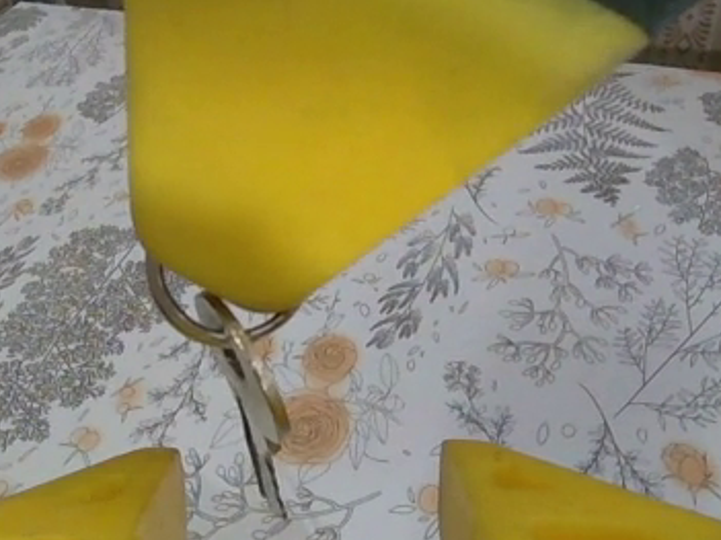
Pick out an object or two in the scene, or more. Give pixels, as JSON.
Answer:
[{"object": "key", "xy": [255, 415]}]

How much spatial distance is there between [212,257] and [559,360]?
349 mm

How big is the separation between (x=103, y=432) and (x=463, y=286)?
196 mm

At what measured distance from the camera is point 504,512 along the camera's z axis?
0.250 ft

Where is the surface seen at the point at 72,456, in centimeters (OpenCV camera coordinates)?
(-13.5, 8.7, 37.3)

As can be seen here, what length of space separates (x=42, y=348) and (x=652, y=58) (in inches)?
19.12

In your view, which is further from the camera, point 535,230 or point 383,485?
point 535,230

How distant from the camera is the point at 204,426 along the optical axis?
0.381 metres

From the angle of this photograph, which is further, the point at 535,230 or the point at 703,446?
the point at 535,230

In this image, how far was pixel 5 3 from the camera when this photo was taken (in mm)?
761

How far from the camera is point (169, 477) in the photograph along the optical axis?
86 mm

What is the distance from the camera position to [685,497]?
34.5 centimetres

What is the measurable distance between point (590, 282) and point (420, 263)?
8.9cm

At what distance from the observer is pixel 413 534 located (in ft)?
1.115

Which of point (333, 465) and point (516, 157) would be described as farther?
point (516, 157)

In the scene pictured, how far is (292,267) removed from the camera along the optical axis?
6.4 cm

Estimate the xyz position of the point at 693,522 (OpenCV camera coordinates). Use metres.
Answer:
(0.029, 0.022, 0.075)

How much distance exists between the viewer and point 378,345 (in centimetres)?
40.9
